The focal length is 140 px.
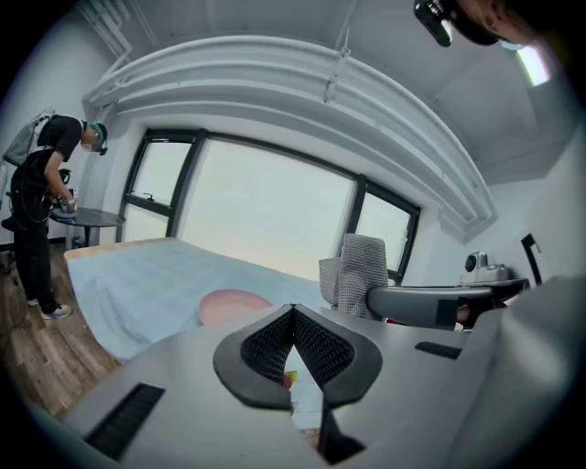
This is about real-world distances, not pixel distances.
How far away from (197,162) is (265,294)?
1414mm

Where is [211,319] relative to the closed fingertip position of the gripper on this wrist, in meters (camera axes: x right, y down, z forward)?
(-0.230, 0.177, 0.201)

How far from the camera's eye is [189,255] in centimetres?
68.3

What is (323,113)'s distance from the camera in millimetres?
873

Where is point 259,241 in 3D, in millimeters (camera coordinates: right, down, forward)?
(-307, 59, 1239)

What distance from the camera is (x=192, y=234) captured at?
1.175 metres

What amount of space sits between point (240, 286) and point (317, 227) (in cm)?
90.4

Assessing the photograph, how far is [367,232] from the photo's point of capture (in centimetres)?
133.8

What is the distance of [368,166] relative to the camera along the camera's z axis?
3.464ft

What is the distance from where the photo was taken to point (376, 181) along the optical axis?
4.150 feet

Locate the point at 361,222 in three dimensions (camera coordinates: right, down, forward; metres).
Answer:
(0.695, -0.131, 1.324)

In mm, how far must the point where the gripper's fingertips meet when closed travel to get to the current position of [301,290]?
659

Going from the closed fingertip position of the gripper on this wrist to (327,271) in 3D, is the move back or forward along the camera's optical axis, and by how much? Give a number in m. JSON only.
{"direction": "forward", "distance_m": 0.041}

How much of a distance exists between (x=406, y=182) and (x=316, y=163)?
88.1 cm

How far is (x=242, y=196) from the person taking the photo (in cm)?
121.2

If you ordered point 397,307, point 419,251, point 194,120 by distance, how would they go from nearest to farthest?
1. point 397,307
2. point 194,120
3. point 419,251

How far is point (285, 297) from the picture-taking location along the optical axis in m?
0.595

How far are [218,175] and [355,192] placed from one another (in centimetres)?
134.6

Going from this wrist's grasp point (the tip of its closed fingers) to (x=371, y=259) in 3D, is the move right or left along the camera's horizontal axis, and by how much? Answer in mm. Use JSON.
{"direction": "right", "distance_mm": 69}

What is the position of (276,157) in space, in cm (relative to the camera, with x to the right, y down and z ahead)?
(-16.6, -75.7, 123.1)

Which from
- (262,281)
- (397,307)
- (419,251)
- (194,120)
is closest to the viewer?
(397,307)

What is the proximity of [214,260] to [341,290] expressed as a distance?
0.816 meters

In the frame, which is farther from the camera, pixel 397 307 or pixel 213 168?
pixel 213 168

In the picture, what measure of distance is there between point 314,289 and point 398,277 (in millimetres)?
1245

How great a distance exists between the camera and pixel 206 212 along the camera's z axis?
1.183 m

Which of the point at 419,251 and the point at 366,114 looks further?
the point at 419,251

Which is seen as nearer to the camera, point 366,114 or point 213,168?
point 366,114
